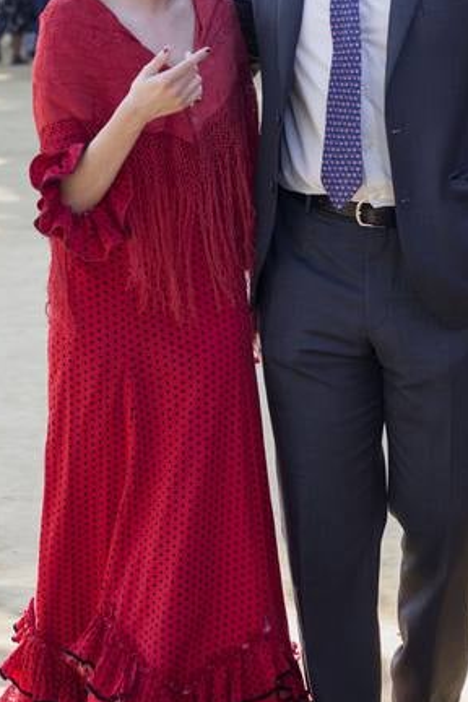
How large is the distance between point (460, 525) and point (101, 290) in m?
0.80

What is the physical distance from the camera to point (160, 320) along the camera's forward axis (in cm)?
414

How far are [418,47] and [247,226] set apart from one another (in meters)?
0.48

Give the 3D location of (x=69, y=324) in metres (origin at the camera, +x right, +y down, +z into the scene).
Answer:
(-0.31, -0.05, 4.18)

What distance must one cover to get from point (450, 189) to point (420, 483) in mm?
572

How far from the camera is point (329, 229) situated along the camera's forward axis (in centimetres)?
411

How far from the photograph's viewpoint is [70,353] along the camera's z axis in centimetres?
418

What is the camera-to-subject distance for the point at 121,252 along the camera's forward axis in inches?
162

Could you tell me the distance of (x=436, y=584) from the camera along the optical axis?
4278 mm

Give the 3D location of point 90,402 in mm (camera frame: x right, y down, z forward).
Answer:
(-266, 95, 4186)

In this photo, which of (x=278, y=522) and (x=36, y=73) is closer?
(x=36, y=73)

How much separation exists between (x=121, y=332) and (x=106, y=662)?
1.98 feet

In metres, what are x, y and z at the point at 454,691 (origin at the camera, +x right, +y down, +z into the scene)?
(0.43, 0.66, 4.42)

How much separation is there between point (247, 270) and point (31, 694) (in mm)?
908

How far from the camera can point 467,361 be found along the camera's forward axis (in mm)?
4115

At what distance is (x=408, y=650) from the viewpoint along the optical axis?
14.4 ft

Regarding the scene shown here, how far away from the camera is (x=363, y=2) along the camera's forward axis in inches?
159

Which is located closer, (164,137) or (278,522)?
(164,137)

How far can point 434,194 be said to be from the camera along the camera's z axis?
3975mm

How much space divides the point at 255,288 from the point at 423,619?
709mm
